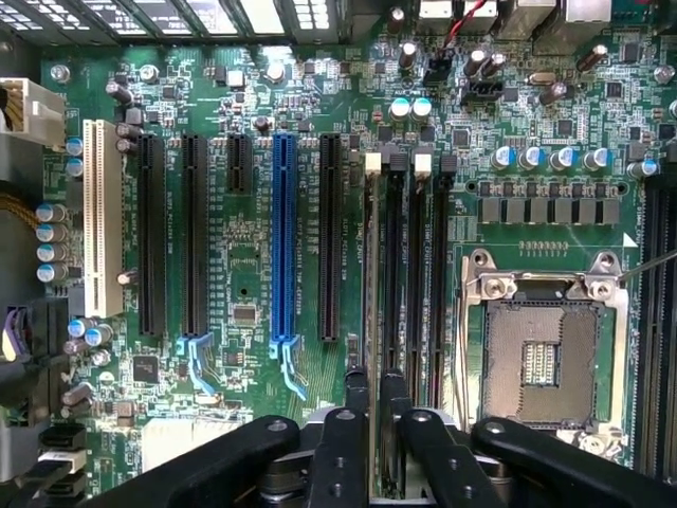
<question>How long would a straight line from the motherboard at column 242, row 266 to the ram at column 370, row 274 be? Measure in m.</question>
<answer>about 0.059 meters</answer>
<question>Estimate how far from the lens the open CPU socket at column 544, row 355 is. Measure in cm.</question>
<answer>about 18.6 centimeters</answer>
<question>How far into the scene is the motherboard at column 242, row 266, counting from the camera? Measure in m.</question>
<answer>about 0.191 meters</answer>
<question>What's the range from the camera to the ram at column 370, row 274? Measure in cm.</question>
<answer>about 18.7 centimeters</answer>
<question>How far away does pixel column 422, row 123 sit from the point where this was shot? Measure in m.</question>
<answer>about 0.185 meters</answer>
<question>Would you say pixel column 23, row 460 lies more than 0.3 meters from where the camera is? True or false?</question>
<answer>false</answer>
